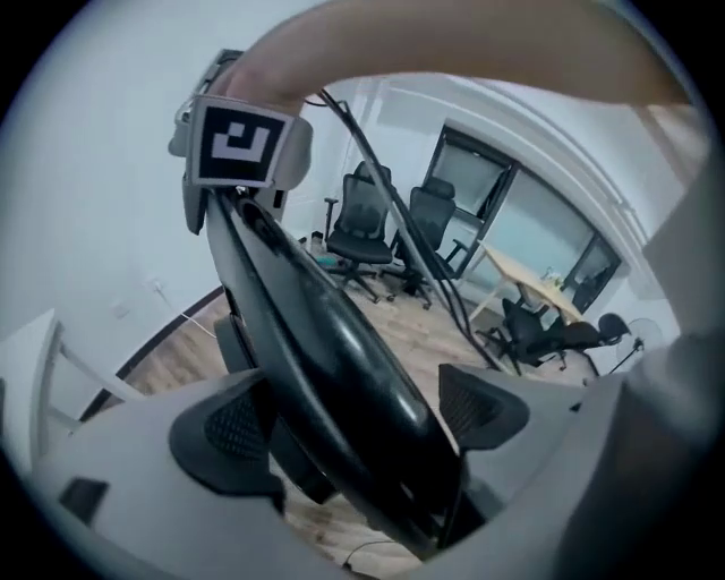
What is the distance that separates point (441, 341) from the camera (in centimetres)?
140.0

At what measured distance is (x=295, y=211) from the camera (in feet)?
3.42

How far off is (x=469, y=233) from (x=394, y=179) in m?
1.19

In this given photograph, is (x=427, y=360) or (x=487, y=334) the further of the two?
(x=487, y=334)

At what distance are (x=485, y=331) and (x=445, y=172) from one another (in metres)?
1.98

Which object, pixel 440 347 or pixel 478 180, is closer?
pixel 440 347

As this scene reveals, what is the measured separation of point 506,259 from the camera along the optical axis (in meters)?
1.43

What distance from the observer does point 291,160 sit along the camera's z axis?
11.9 cm

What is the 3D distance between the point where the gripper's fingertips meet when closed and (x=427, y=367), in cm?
127.9

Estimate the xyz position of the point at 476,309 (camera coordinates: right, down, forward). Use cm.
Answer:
(108.8, 21.1, 142.6)

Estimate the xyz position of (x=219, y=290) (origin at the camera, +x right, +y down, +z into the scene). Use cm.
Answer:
(-110.8, 2.3, 110.5)

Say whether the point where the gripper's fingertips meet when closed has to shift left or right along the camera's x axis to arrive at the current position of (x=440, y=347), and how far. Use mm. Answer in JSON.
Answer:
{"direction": "right", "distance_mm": 670}

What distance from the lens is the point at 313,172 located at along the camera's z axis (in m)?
1.65

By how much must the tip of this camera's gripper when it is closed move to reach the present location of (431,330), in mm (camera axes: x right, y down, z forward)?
(635, 340, 1370)

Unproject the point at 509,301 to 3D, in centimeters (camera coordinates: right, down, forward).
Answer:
(135.8, 13.2, 127.4)

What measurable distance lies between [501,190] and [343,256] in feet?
6.76

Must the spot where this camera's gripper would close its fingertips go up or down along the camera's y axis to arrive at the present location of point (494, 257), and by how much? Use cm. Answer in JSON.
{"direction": "up", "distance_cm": 32.3}

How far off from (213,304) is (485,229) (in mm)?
2926

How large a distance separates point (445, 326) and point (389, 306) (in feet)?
2.01

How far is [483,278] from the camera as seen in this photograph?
212.0 cm

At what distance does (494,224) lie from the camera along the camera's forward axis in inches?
69.97

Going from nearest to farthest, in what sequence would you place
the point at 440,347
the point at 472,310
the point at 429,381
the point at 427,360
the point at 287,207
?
the point at 287,207 < the point at 429,381 < the point at 427,360 < the point at 440,347 < the point at 472,310

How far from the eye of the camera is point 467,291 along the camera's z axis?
2111 mm

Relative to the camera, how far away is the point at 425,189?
1490 mm

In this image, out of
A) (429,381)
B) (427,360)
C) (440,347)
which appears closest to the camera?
(429,381)

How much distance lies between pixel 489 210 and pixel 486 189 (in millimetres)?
302

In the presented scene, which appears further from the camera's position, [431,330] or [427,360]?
[431,330]
